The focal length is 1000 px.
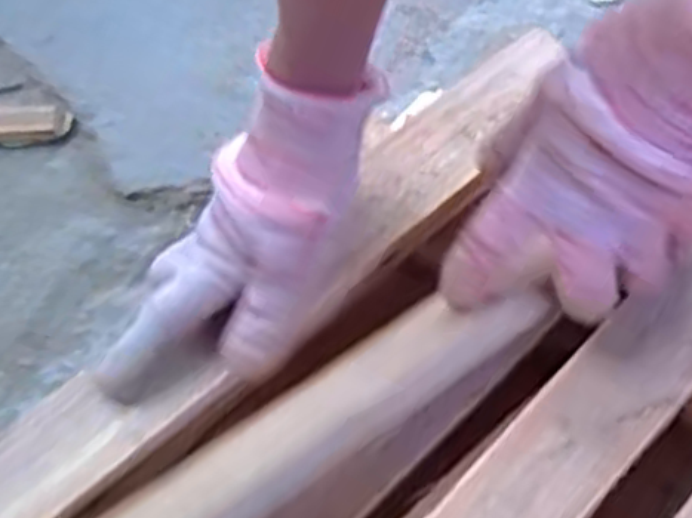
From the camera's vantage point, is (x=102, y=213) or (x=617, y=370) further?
(x=102, y=213)

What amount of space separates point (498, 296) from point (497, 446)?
6.8cm

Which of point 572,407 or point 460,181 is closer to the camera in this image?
point 572,407

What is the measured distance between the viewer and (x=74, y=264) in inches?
31.93

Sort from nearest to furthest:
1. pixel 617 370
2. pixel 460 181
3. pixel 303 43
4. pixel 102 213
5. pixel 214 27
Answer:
pixel 303 43, pixel 617 370, pixel 460 181, pixel 102 213, pixel 214 27

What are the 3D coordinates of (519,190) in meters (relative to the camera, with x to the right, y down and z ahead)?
(0.075, -0.030, 0.429)

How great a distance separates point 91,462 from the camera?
0.466 m

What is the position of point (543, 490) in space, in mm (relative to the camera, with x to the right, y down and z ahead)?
(88, 104, 436)

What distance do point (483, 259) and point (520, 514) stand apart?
4.49 inches

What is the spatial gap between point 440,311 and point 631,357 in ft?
0.304

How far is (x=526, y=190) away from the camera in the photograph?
427mm

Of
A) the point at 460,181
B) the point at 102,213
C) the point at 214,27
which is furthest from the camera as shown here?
the point at 214,27

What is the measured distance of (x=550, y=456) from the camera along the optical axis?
1.452ft

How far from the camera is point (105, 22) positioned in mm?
938

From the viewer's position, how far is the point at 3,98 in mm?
900

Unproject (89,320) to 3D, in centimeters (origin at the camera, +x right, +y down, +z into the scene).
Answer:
(-19.6, 4.8, 78.6)

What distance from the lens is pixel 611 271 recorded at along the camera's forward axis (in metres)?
0.426

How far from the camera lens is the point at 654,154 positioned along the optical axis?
38.7 centimetres

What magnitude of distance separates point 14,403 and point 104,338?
0.261 feet

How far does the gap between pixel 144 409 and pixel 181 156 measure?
408 mm

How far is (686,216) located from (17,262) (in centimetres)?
56.8

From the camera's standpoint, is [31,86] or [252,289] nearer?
[252,289]

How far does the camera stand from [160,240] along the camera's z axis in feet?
2.679
